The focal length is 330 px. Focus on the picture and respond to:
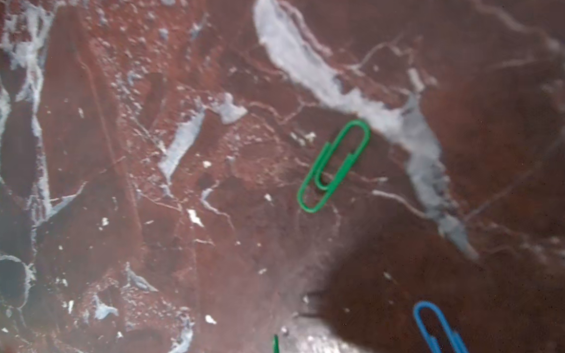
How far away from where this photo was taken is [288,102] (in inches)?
3.94

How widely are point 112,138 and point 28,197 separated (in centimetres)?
10.7

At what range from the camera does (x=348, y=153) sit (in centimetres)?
9.2

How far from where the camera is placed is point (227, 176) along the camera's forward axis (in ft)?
0.384

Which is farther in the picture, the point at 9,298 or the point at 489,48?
the point at 9,298

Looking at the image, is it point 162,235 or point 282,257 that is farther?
point 162,235

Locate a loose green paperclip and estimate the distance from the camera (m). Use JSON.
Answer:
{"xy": [333, 168], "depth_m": 0.095}

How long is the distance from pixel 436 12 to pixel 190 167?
0.091 m

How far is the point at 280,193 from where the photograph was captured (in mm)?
106

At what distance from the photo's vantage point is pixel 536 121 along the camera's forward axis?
0.070m

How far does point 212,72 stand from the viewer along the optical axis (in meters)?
0.114

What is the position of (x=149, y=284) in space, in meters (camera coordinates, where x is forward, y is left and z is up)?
(0.152, 0.063, -0.048)

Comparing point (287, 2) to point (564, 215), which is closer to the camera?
point (564, 215)

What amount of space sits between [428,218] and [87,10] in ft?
0.517

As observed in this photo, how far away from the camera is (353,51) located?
8.8 cm

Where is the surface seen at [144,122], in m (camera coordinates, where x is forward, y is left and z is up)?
(0.136, 0.057, 0.021)

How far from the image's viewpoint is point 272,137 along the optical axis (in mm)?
105

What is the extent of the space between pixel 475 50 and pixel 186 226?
0.359ft
